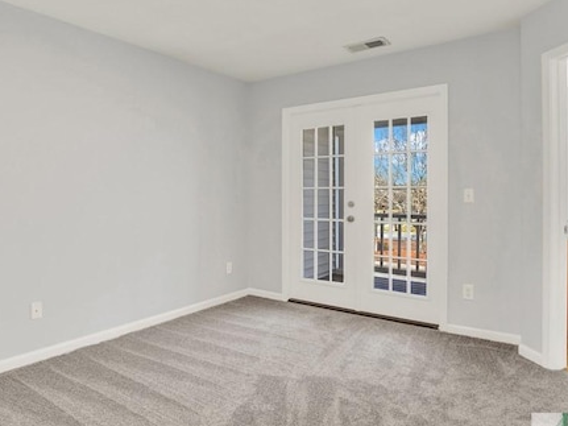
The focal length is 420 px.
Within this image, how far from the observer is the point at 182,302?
13.3 feet

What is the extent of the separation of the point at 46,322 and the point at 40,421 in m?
0.96

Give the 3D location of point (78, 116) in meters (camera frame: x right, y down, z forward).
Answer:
(-1.59, -0.74, 3.08)

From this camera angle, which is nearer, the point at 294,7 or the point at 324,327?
the point at 294,7

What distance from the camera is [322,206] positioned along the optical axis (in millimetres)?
4521

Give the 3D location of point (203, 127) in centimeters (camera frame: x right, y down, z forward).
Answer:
(-84, -89, 425)

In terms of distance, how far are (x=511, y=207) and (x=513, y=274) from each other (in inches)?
20.6

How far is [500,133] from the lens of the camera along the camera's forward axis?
138 inches

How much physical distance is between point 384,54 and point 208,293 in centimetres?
291

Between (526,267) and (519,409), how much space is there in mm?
1162

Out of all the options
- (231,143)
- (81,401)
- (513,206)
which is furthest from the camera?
(231,143)

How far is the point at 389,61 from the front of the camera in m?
3.97

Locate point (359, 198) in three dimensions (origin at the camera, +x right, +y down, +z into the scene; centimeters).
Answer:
(73, -15, 427)

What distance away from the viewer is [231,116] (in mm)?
4620

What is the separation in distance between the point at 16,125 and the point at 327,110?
2.86 metres

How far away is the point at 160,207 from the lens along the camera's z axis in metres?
3.80

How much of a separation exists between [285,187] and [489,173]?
77.3 inches

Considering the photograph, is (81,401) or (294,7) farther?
(294,7)

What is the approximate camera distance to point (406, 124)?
3970mm

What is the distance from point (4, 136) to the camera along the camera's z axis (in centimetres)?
265

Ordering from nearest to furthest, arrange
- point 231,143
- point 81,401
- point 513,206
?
point 81,401 → point 513,206 → point 231,143

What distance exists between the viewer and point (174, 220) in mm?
3957

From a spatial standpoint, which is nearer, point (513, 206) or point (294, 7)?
point (294, 7)
